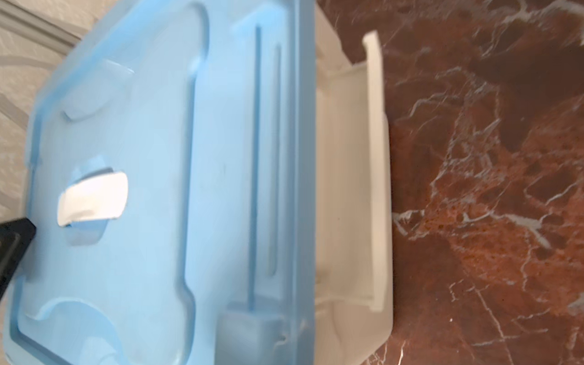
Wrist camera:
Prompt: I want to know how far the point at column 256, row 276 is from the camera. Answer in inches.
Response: 3.9 inches.

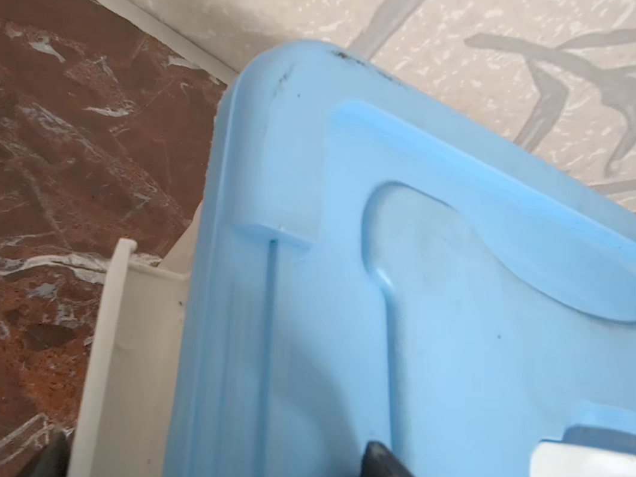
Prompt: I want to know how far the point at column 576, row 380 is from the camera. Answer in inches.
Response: 6.8 inches.

